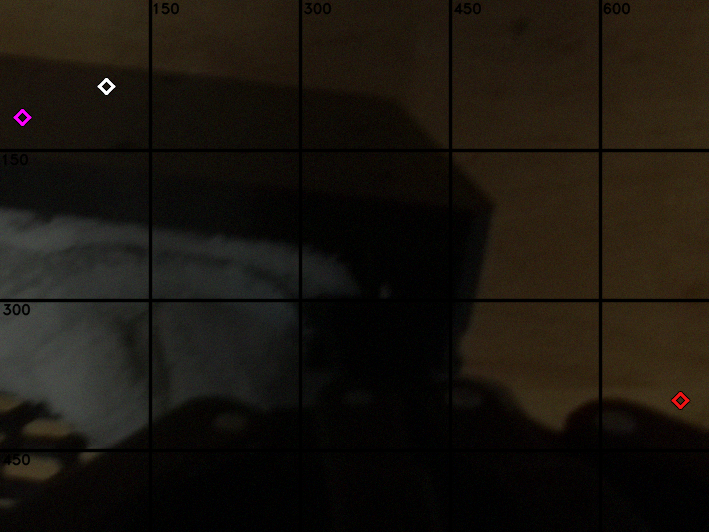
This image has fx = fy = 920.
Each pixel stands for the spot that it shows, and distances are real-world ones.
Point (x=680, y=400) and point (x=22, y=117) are 24.3cm apart.
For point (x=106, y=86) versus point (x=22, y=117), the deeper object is point (x=106, y=86).
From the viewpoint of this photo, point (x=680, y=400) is 33.5cm away.
